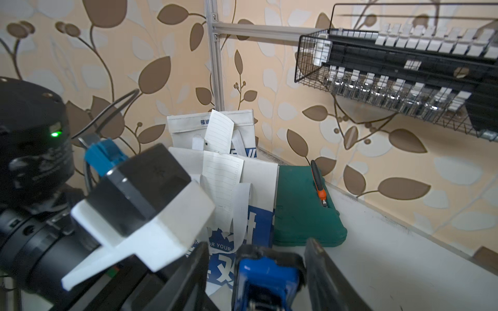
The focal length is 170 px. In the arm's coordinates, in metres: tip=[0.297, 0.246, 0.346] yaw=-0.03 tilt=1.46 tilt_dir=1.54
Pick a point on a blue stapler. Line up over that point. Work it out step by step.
Blue stapler: pixel (265, 280)
Spot straight below the gripper: (253, 262)
Error right in the picture ~ 0.007 m
Error up in the picture ~ -0.005 m
Picture right, in the arm's axes = (cos(yaw), sin(yaw)) = (cos(-0.03), sin(-0.03)) = (1.000, -0.030)
Picture up, in the arm's axes = (-sin(yaw), cos(yaw)) = (0.030, 1.000)
Move = error right * picture right + error up * picture up = 0.007 * (1.000, -0.030) + (-0.005) * (0.030, 1.000) = (0.007, -0.005) m
Goal = tip + move = (0.297, 0.246) + (0.007, -0.005) = (0.304, 0.241) m
Length of the move = sqrt(0.007**2 + (-0.005)**2) = 0.009 m
Lined up already (within 0.02 m)? 0.009 < 0.02, so yes
